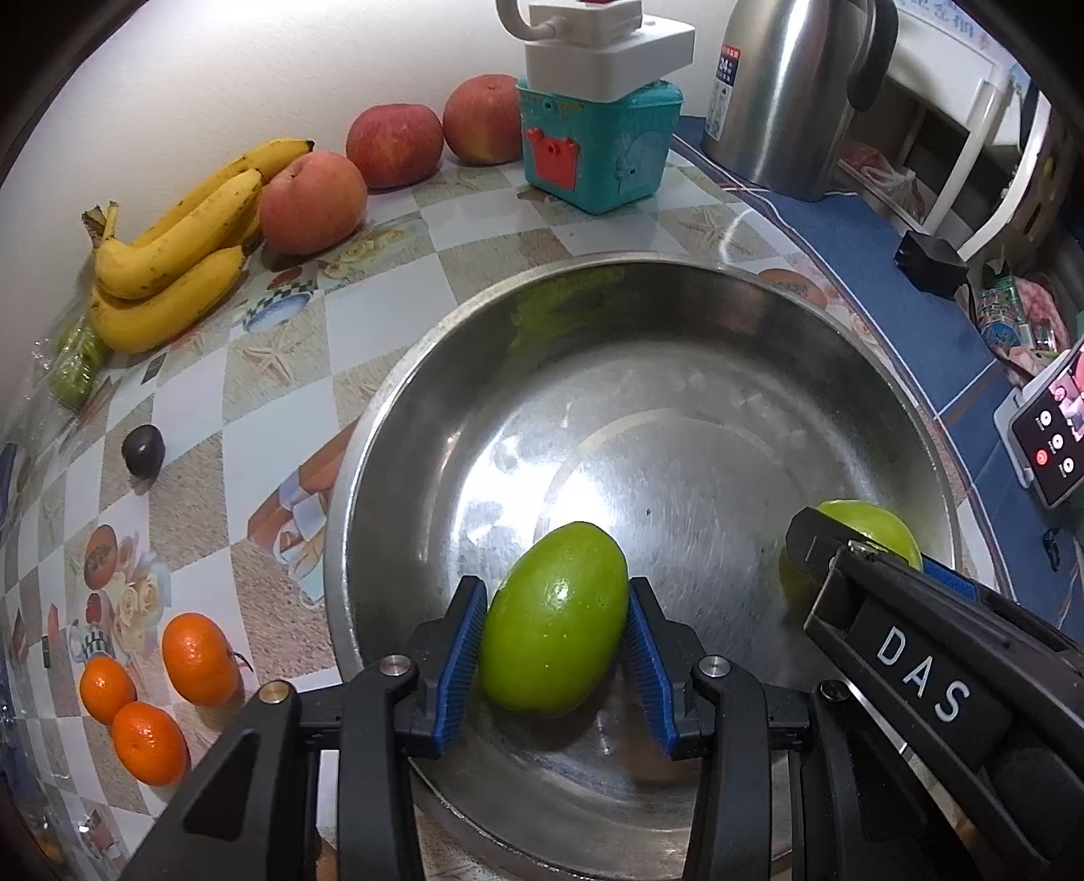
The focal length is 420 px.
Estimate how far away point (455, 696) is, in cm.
7.5
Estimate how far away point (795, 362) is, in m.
0.160
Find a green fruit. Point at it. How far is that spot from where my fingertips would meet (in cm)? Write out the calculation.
Where the fingertips would meet: pixel (548, 585), depth: about 13.1 cm
Green fruit: pixel (555, 622), depth: about 9.4 cm
Ahead = object depth - fingertip depth = 9.4 - 13.1 = -3.7 cm
Right of the fingertips: about 0.2 cm
Down from the fingertips: about -0.1 cm
Distance = sqrt(ahead^2 + right^2 + down^2) = sqrt((-3.7)^2 + 0.2^2 + (-0.1)^2) = 3.7 cm
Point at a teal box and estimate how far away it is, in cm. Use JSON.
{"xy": [600, 157], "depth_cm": 17.8}
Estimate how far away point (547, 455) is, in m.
0.157
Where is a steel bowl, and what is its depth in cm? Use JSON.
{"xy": [668, 402], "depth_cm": 16.6}
